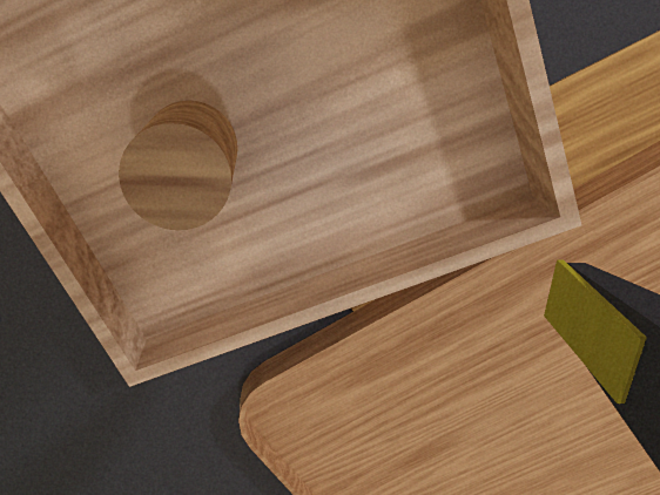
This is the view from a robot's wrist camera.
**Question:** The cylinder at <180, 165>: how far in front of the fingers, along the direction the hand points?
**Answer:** 6.3 centimeters.

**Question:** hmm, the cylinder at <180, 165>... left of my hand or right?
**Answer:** Left.

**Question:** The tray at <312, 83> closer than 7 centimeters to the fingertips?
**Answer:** No.

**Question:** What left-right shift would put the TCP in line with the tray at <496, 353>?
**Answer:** Right 9.8 centimeters.

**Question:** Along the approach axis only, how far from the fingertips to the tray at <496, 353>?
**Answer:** 9.7 centimeters.

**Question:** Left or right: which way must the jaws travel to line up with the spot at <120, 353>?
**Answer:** Left.

